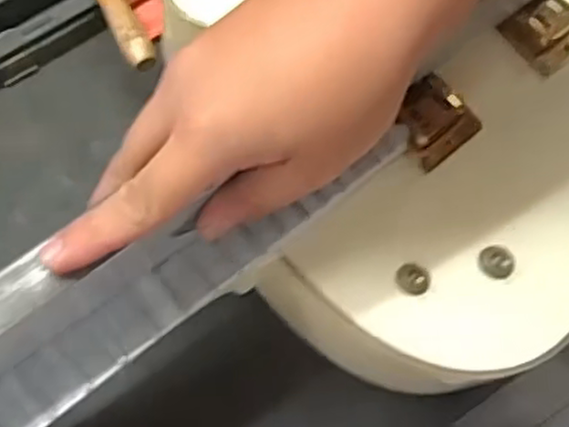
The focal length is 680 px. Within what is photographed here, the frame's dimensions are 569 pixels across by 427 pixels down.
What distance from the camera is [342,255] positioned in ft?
1.186

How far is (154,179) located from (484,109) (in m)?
0.205

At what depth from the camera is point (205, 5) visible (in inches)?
15.86

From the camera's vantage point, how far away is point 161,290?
0.339m

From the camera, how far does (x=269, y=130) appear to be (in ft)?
0.872

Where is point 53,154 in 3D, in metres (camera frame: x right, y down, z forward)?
(-0.172, -0.044, 0.494)

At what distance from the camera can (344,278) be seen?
0.357 meters

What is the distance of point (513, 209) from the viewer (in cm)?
38.8

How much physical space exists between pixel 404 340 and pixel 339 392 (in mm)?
102

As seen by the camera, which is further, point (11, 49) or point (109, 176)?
point (11, 49)

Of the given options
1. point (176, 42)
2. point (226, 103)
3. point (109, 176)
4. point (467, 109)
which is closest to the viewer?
point (226, 103)

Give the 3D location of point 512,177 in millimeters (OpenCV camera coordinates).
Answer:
(123, -19, 391)

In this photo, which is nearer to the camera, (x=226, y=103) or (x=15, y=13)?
(x=226, y=103)

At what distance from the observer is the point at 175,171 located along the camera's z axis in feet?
0.892

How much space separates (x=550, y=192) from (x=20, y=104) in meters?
0.358

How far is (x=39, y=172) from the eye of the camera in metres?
0.491

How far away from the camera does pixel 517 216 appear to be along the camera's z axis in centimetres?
38.6

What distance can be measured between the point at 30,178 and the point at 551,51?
353mm

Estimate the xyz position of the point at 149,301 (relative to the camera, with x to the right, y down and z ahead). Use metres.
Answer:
(-0.068, 0.045, 0.337)

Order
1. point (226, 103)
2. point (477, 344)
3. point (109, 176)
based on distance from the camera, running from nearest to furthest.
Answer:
1. point (226, 103)
2. point (109, 176)
3. point (477, 344)

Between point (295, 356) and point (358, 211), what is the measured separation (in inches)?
4.84

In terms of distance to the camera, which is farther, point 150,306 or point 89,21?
point 89,21

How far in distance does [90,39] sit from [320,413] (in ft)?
1.026
